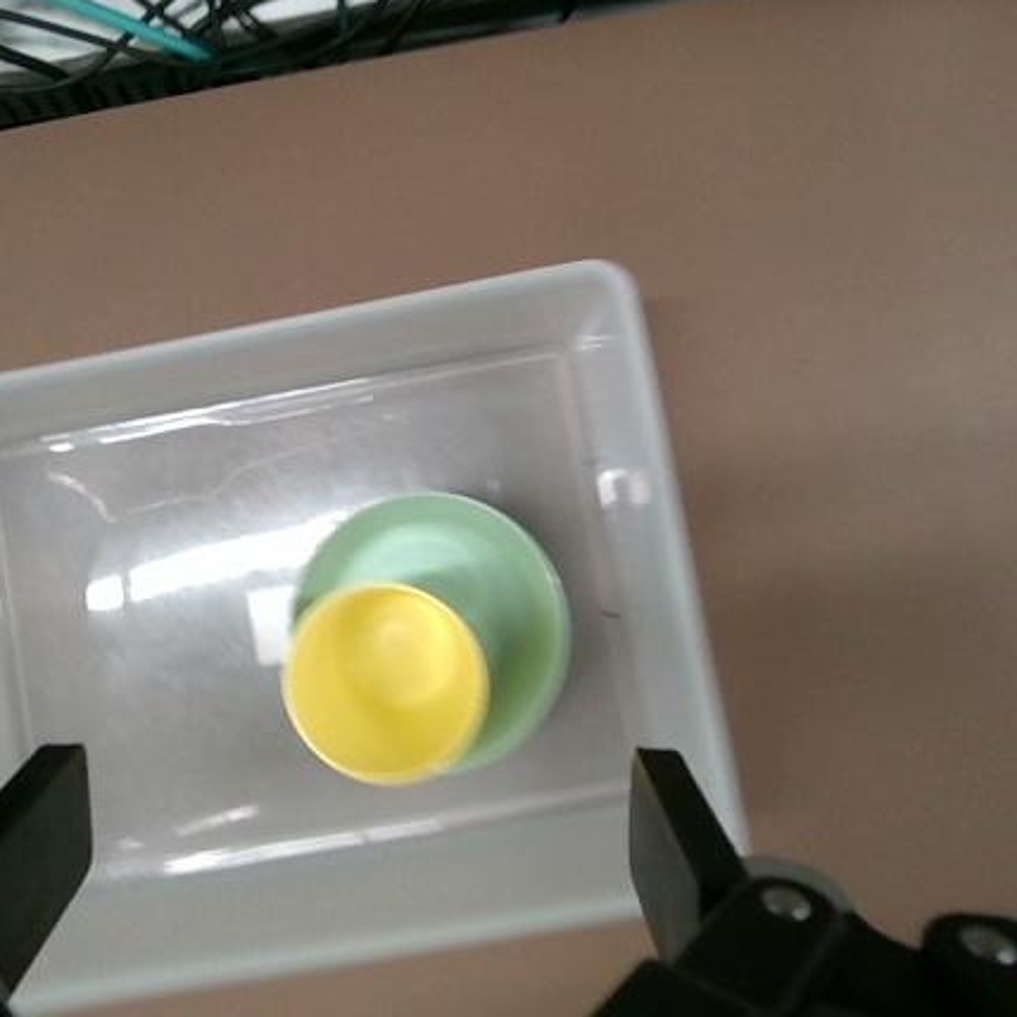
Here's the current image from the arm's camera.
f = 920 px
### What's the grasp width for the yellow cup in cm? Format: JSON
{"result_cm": 7.9}

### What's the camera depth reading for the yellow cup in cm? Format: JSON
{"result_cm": 36.9}

